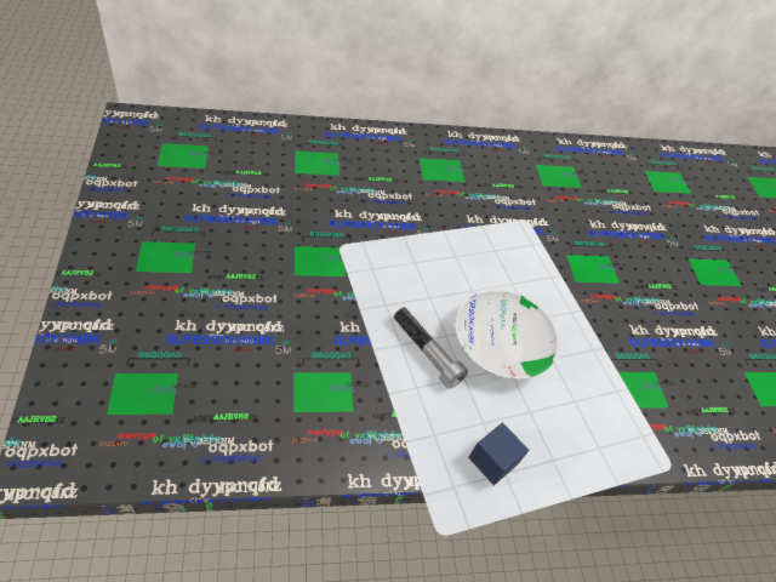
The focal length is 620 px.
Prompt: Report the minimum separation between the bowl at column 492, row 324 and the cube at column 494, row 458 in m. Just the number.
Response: 0.06

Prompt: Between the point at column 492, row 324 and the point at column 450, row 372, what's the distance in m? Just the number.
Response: 0.11

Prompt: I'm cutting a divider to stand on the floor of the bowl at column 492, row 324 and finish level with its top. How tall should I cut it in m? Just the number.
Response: 0.03

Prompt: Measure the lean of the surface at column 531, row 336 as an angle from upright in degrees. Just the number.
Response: 55

